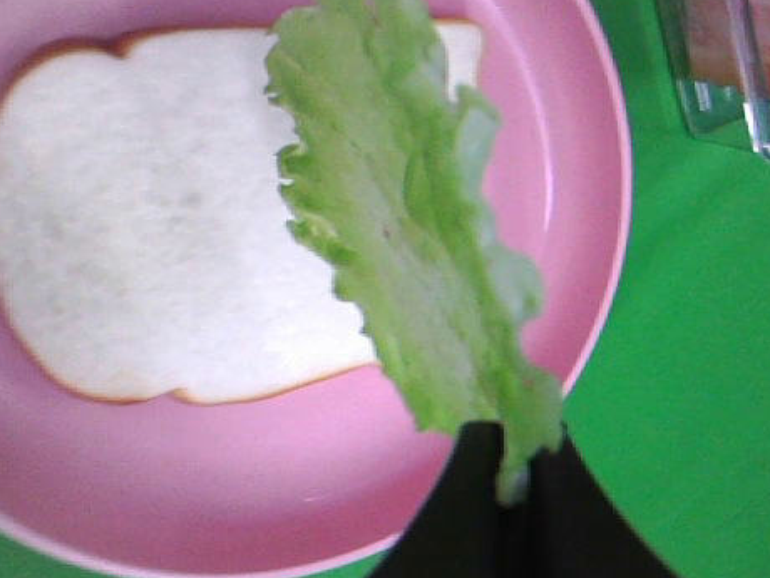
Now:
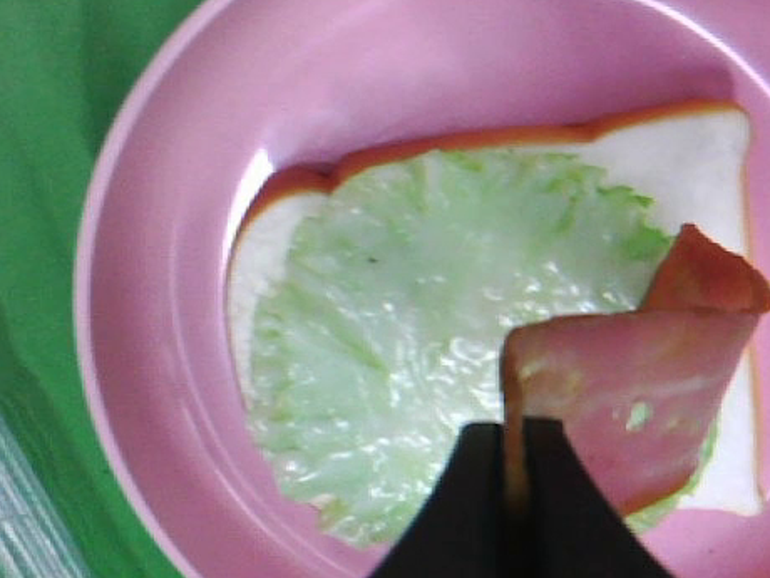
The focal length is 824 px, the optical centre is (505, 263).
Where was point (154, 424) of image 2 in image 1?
out of view
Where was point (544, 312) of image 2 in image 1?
hidden
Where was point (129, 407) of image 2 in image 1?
out of view
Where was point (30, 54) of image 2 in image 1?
out of view
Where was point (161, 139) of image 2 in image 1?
out of view
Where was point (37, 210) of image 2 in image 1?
out of view
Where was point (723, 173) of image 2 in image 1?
[464, 70]
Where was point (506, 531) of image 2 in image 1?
on the gripper
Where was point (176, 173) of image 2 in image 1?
out of view
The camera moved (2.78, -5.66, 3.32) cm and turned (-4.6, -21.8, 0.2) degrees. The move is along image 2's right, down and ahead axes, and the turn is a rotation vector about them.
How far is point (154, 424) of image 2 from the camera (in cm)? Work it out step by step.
Match in image 1: out of view, so can't triangulate
Estimated depth ~ 20.5 cm
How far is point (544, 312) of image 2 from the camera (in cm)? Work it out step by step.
Match in image 1: hidden, so can't triangulate
Estimated depth ~ 19.8 cm
